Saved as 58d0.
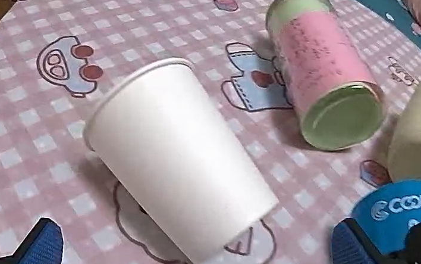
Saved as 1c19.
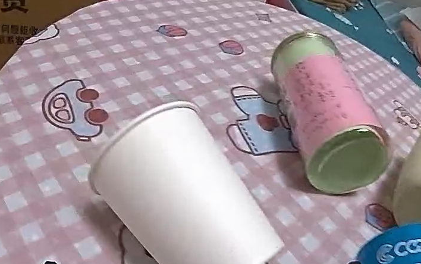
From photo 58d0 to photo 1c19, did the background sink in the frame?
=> Yes
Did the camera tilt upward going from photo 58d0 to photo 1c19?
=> Yes
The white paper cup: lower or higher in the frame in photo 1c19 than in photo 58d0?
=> Lower
